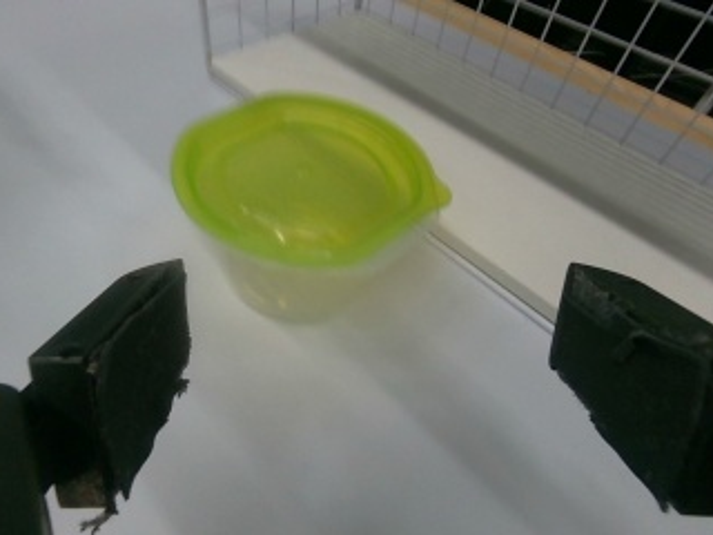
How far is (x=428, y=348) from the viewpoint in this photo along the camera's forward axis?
0.222m

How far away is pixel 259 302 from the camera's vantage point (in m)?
0.225

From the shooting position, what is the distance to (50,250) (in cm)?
22.7

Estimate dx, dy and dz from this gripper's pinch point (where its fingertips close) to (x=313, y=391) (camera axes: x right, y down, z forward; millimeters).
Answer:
(-19, 45, 88)

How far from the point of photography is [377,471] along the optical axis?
183 millimetres

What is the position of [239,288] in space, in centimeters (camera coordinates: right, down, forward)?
(-5.6, 1.0, 22.9)

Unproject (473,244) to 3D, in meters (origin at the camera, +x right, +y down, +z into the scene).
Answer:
(0.059, -0.012, 0.250)

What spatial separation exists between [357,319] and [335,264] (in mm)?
67

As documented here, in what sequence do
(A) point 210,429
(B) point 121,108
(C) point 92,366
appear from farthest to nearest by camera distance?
(B) point 121,108, (A) point 210,429, (C) point 92,366

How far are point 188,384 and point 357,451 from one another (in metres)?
0.072

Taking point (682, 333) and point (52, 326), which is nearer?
point (682, 333)

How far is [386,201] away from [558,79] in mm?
266

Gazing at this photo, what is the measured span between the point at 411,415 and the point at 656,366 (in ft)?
0.451

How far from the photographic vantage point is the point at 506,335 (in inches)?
9.17

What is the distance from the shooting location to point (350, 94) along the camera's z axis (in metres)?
0.325

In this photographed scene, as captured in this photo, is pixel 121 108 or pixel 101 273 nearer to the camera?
pixel 101 273

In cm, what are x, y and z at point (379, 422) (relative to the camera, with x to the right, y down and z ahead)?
(0.9, 6.2, 19.6)

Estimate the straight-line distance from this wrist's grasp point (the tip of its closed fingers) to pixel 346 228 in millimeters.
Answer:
79

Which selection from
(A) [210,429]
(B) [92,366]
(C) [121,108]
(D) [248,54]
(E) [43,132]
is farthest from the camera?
(D) [248,54]

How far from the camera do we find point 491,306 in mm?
243

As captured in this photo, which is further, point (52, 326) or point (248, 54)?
point (248, 54)

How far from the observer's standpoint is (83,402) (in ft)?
0.195

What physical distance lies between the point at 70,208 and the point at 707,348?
270 mm

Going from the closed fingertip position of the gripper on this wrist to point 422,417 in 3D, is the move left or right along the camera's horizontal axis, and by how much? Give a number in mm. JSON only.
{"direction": "right", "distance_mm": 26}

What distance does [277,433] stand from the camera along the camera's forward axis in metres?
0.187

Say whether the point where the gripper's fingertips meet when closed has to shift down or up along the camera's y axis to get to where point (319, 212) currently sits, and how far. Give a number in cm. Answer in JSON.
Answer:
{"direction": "up", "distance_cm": 2.8}

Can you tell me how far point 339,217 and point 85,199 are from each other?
15.3 centimetres
